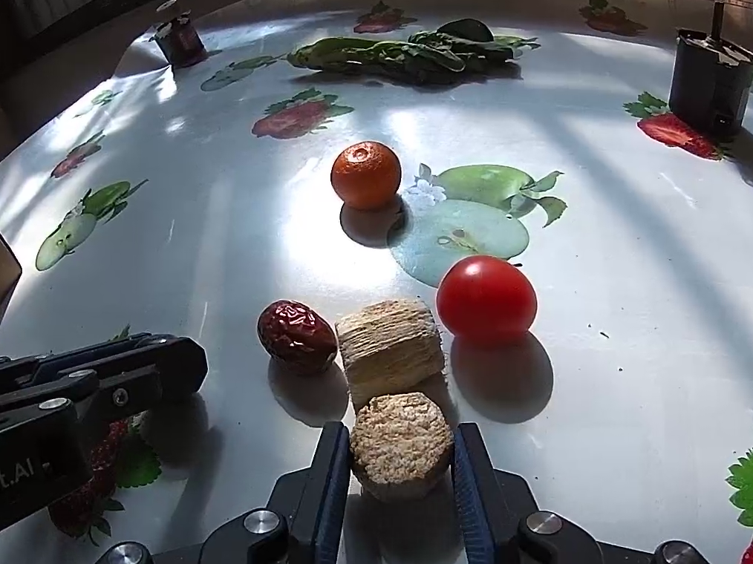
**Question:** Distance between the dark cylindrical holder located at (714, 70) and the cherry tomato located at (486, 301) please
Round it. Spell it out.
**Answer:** nine inches

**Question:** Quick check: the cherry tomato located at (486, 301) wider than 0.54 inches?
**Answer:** yes

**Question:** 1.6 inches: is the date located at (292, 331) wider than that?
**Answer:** no

